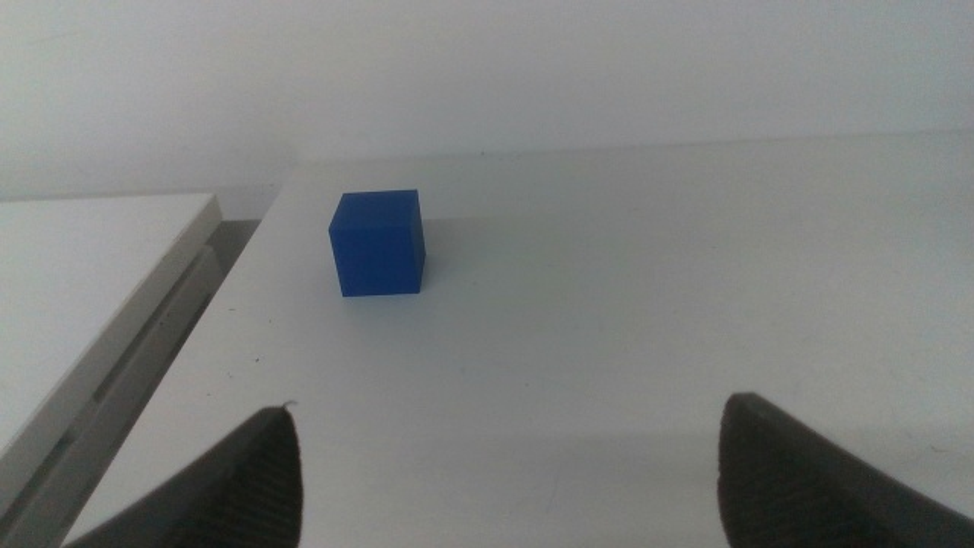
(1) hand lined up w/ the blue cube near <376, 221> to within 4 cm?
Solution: No
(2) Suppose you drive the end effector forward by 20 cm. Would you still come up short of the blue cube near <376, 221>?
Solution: Yes
